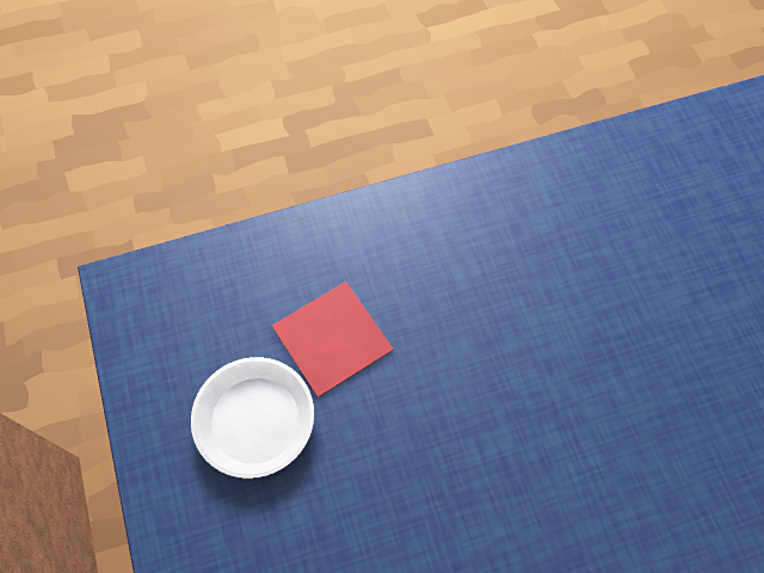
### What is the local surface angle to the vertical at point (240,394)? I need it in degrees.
90 degrees

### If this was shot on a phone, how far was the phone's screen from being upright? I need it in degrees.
66 degrees

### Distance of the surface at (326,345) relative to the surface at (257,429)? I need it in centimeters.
11 centimetres

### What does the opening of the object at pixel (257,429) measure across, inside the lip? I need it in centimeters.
12 centimetres

